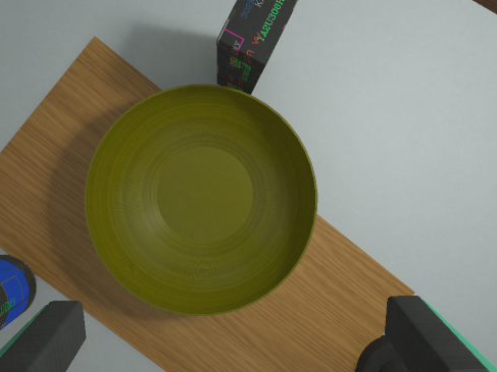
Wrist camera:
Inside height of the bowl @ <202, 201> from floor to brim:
7 cm
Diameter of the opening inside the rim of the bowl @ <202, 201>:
22 cm
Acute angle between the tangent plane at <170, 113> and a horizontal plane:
49 degrees
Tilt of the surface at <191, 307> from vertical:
15 degrees
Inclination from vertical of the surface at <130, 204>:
50 degrees
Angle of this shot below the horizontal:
84 degrees
